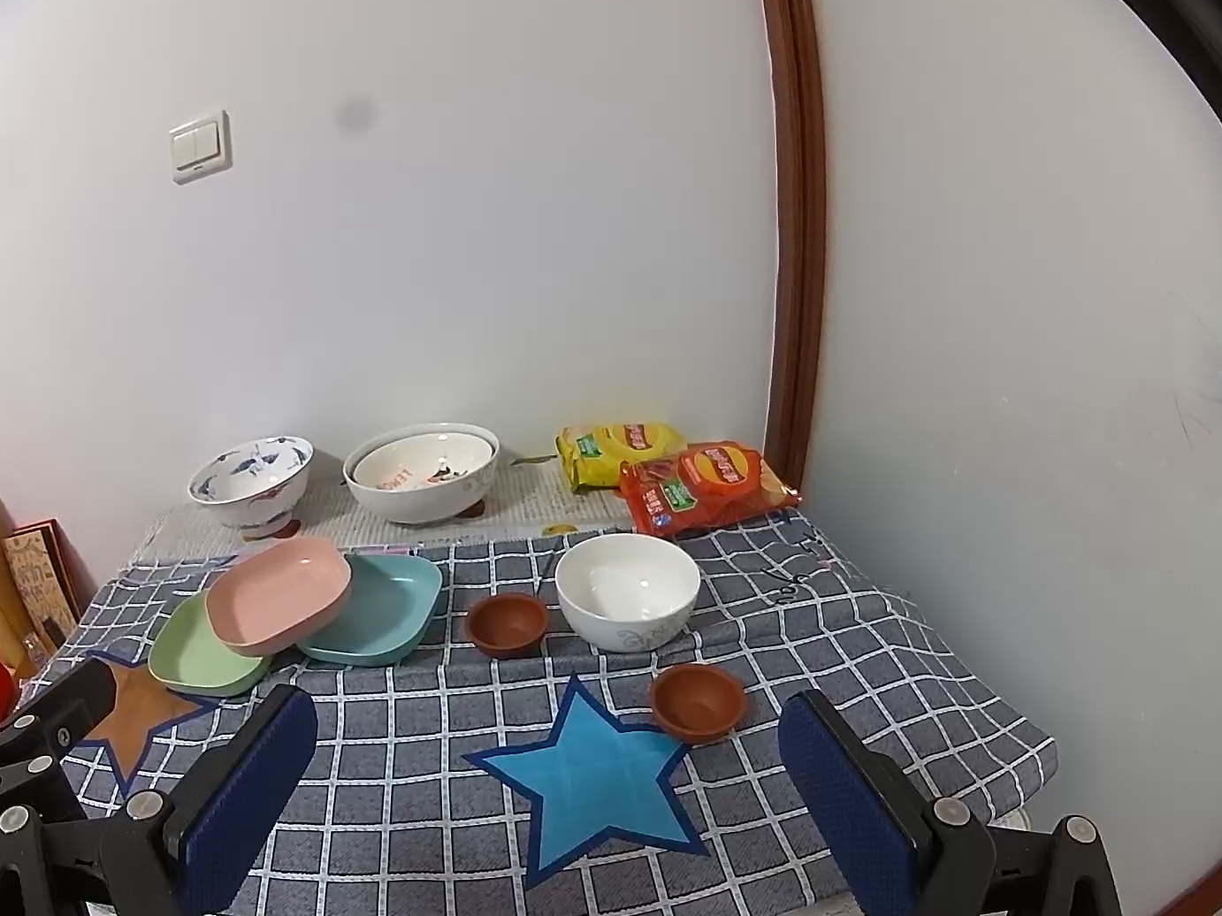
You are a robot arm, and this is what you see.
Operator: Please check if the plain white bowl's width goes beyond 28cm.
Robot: no
